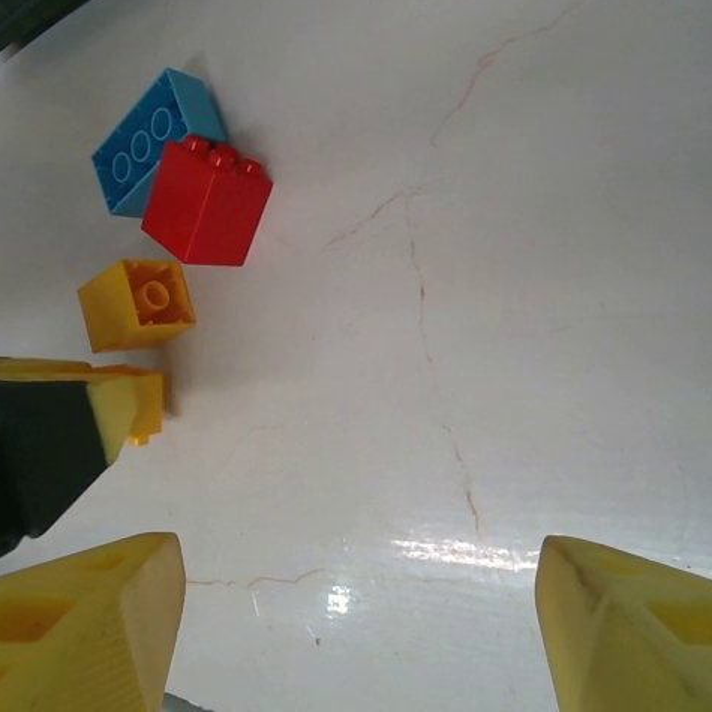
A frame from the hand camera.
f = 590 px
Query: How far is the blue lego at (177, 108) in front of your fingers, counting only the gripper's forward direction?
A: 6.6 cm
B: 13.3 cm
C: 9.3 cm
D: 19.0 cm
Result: D: 19.0 cm
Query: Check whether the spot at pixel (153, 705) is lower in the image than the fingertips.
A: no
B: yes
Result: B: yes
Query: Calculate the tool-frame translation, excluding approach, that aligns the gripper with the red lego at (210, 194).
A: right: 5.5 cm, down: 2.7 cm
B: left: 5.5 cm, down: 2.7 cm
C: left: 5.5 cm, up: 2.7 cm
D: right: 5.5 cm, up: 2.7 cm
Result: C: left: 5.5 cm, up: 2.7 cm
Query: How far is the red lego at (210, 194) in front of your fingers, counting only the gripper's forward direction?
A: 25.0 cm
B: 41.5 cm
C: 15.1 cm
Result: C: 15.1 cm
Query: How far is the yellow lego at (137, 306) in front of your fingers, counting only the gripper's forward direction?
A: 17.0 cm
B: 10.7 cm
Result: A: 17.0 cm
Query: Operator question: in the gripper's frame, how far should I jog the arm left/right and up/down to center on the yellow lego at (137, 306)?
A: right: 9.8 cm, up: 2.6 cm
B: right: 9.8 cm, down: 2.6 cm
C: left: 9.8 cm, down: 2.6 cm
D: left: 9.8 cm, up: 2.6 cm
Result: C: left: 9.8 cm, down: 2.6 cm
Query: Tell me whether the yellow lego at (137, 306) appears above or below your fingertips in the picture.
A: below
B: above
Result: B: above
